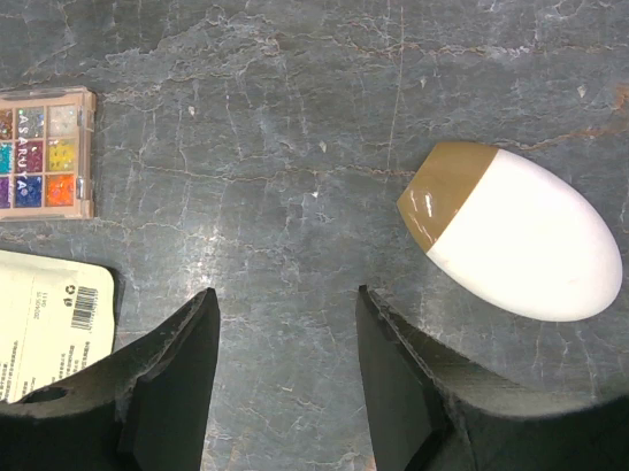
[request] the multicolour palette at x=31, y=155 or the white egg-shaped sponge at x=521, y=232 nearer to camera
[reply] white egg-shaped sponge
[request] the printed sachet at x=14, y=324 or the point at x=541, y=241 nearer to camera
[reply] point at x=541, y=241
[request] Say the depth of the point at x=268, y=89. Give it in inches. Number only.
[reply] 10
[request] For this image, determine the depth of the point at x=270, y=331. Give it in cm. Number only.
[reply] 25
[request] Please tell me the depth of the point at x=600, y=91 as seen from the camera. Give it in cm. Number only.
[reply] 24
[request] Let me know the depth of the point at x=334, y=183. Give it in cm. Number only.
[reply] 25
